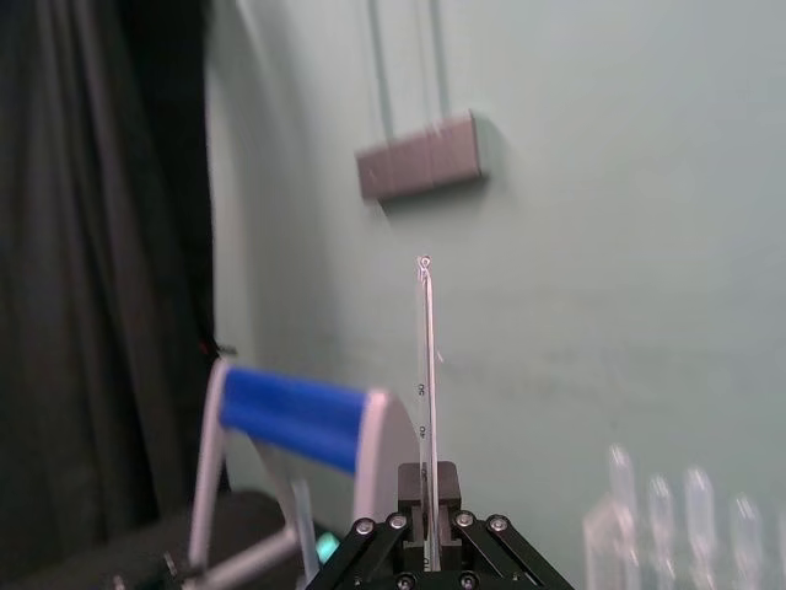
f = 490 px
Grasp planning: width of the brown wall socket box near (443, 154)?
92 millimetres
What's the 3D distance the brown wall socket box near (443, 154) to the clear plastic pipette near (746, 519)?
589 millimetres
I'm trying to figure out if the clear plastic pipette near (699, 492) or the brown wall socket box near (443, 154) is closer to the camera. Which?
the clear plastic pipette
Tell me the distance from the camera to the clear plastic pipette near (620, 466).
323 millimetres
